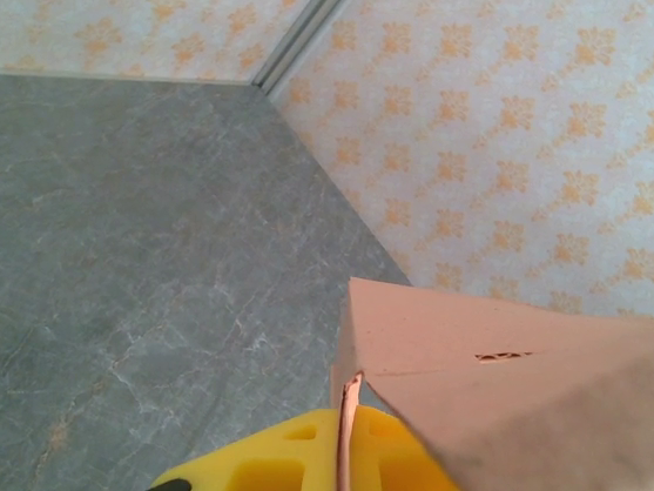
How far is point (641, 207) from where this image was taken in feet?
2.043

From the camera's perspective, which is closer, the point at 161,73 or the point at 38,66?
the point at 38,66

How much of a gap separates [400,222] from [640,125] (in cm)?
37.2

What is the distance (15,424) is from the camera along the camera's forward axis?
12.09 inches

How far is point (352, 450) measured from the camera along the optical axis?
7.1 cm

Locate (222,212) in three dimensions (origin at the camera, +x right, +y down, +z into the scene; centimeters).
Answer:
(-12.8, -4.1, 56.9)

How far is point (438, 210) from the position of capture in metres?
0.773

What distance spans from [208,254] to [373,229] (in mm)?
385

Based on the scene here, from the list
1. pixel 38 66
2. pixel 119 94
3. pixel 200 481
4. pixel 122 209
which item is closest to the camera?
pixel 200 481

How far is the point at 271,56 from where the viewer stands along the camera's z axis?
0.824 metres

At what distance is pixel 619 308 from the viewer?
668 millimetres

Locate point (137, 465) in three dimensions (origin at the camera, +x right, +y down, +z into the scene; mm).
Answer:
(-142, 165, 340)

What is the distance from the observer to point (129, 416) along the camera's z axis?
0.358 m

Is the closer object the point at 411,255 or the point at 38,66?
the point at 38,66

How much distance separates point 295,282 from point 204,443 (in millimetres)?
240

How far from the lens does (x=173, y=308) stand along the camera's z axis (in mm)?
441

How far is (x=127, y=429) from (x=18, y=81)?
0.374m

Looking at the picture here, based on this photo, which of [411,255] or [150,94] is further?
[411,255]

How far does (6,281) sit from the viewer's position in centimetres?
35.7

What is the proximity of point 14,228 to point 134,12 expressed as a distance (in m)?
0.312

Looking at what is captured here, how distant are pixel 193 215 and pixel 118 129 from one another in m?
0.130

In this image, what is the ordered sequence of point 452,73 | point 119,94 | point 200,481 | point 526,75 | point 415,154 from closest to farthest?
1. point 200,481
2. point 119,94
3. point 526,75
4. point 452,73
5. point 415,154

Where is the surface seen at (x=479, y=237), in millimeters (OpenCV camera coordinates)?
(249, -12, 749)
